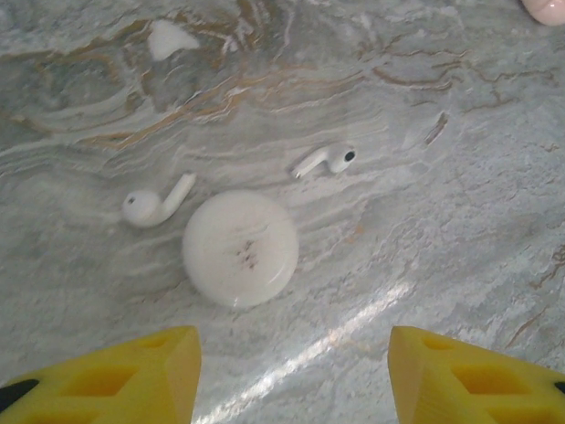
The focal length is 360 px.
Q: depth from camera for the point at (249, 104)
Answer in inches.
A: around 6.8 inches
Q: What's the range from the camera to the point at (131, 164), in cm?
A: around 15.4 centimeters
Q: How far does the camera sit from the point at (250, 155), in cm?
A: around 17.0 centimeters
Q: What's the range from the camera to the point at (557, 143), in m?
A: around 0.230 meters
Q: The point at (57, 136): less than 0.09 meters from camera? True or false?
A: false
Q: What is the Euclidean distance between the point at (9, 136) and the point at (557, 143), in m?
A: around 0.302 meters
